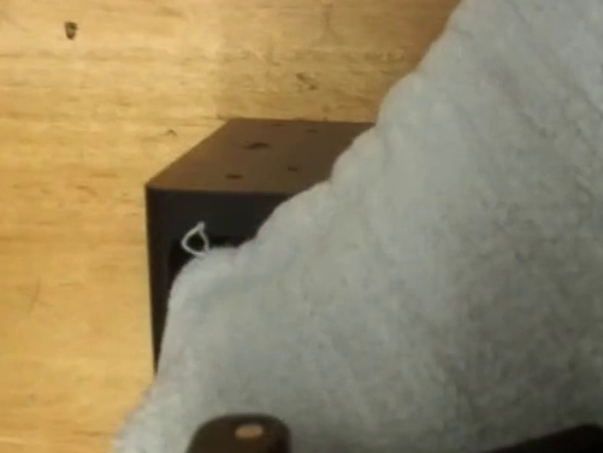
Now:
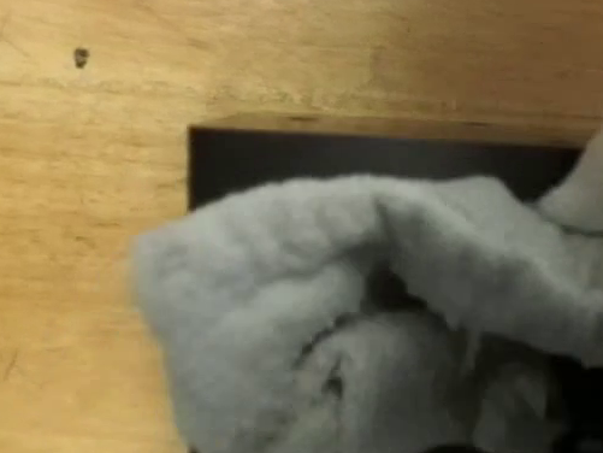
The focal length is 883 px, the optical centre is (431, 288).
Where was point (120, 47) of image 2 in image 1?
[104, 19]
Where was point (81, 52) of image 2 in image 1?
[70, 25]
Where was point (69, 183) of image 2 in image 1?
[69, 140]
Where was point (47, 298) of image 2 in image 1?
[59, 239]
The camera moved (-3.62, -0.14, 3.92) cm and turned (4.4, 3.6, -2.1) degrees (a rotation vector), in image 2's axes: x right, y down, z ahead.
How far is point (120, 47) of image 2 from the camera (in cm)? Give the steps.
Same point in image 1: (104, 19)
Lens distortion: small
With the camera's turn undone = (104, 19) rotated by (-4.4, -3.6, 2.1) degrees = (56, 73)
Parallax in x = 56 - 120 = -64 px
Pixels from centre = 56 - 431 = -375 px
Depth = (focal length * move right - pixels from centre * move ahead) / parallax = (883 * (-3.62) - (-375) * 3.92) / (-64) = (-3196.46 - (-1470)) / (-64) = -1726.46 / (-64) = 27.0 cm
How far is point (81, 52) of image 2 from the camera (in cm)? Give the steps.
Same point in image 1: (70, 25)
Lens distortion: small
With the camera's turn undone = (70, 25) rotated by (-4.4, -3.6, 2.1) degrees = (21, 77)
Parallax in x = 21 - 81 = -60 px
Pixels from centre = 21 - 431 = -410 px
Depth = (focal length * move right - pixels from centre * move ahead) / parallax = (883 * (-3.62) - (-410) * 3.92) / (-60) = (-3196.46 - (-1607.2)) / (-60) = -1589.26 / (-60) = 26.5 cm
